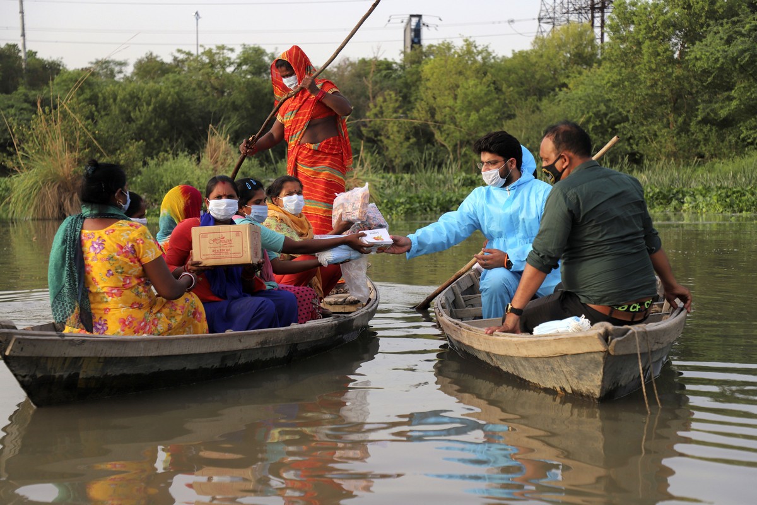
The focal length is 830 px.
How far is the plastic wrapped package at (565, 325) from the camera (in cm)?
393.2
